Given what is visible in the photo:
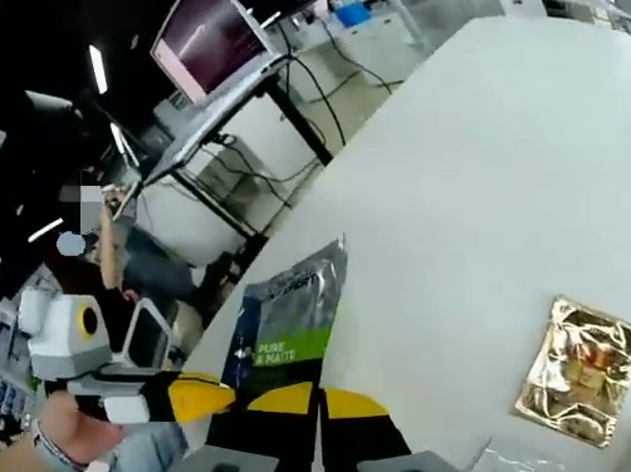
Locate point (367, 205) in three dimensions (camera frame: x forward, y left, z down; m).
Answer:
(0.223, -0.044, -0.027)

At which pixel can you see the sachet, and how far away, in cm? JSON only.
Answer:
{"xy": [290, 314], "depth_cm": 15.9}

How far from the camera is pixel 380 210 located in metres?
0.211

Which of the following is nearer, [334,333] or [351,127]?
[334,333]

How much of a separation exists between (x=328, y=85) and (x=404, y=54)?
108.7 centimetres

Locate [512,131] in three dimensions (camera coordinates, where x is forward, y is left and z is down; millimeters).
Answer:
(177, -174, -101)

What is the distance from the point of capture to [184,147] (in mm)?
308

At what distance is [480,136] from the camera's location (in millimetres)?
196

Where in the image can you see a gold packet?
(583, 370)

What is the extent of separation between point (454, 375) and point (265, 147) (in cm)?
173.3

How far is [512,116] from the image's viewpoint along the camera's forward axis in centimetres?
18.8

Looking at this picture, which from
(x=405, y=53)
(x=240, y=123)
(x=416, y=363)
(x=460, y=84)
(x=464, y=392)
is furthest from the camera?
(x=405, y=53)

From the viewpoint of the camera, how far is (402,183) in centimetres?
21.5

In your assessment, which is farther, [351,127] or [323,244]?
[351,127]

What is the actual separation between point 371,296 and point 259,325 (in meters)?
0.082

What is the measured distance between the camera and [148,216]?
1231 millimetres

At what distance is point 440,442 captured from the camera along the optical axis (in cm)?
8.6

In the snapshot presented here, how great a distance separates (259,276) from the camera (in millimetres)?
249

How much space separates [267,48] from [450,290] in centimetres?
43.7
